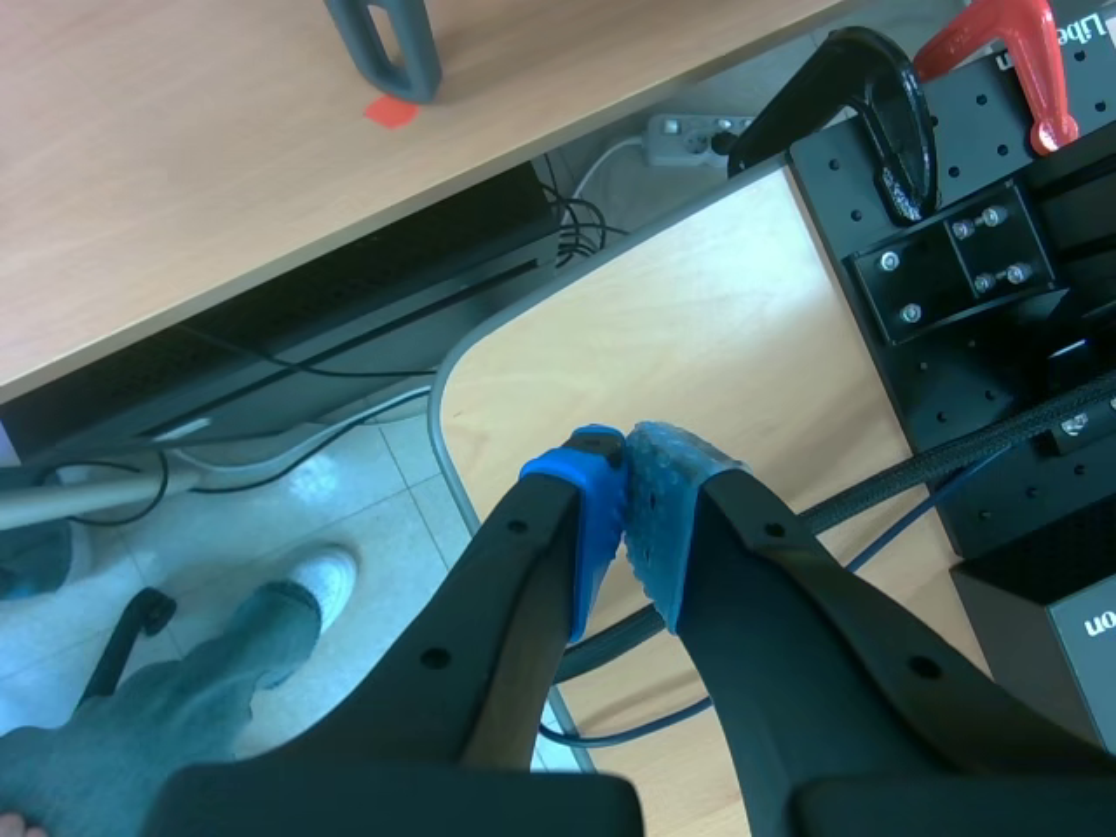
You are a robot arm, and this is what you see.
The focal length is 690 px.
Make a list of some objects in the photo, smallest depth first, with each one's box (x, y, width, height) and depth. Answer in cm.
1. black box: [952, 499, 164, 253]; 31.3 cm
2. black metal bracket: [846, 180, 214, 165]; 35.0 cm
3. gray plastic handle: [326, 0, 115, 103]; 35.4 cm
4. black metal bracket: [729, 28, 209, 197]; 35.6 cm
5. red clamp: [914, 0, 165, 155]; 35.7 cm
6. red paper piece: [364, 96, 54, 33]; 38.1 cm
7. white power strip: [643, 113, 110, 54]; 105.0 cm

